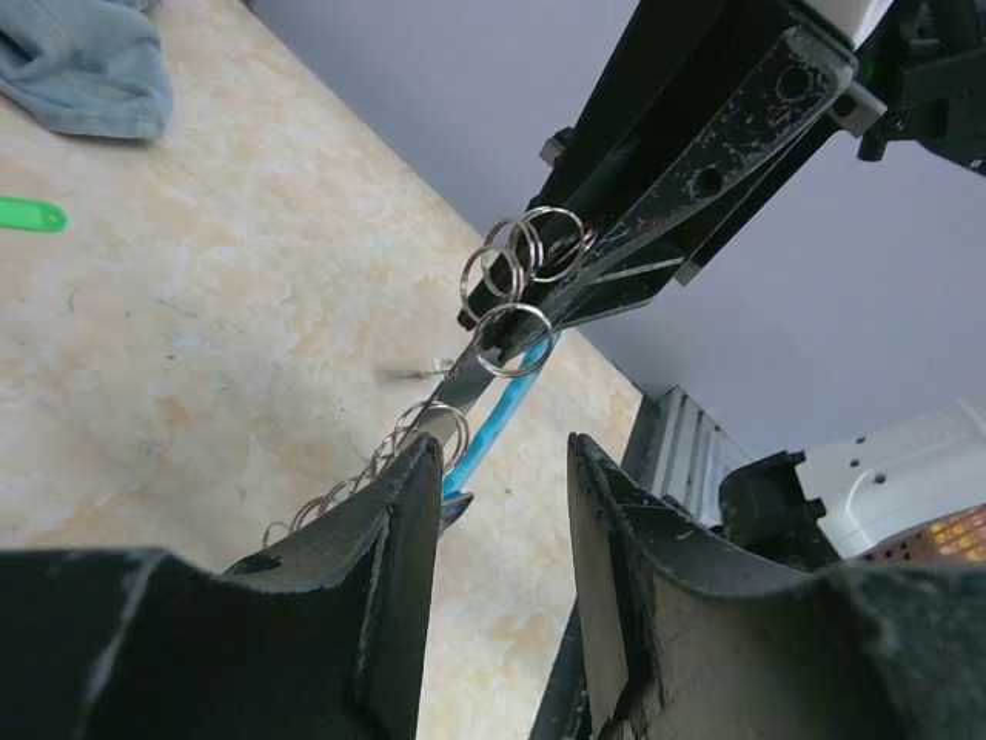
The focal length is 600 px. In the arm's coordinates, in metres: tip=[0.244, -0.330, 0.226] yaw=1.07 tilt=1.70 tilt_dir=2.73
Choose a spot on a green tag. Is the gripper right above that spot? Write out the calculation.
Green tag: pixel (19, 215)
Going straight down, the gripper lands at: (239, 711)
Error right in the image ≈ -0.210 m
Error up in the image ≈ 0.211 m
Image right, in the arm's axes = (cos(yaw), sin(yaw)) = (cos(1.07), sin(1.07)) = (0.480, 0.877)
Image up, in the arm's axes = (-sin(yaw), cos(yaw)) = (-0.877, 0.480)
Move = error right * image right + error up * image up = -0.210 * (0.480, 0.877) + 0.211 * (-0.877, 0.480) = (-0.286, -0.083) m
Target = tip + move = (0.244, -0.330) + (-0.286, -0.083) = (-0.042, -0.413) m
Distance to move = sqrt((-0.286)^2 + (-0.083)^2) = 0.298 m
Lined up (within 0.02 m)? 0.298 >= 0.02, so no
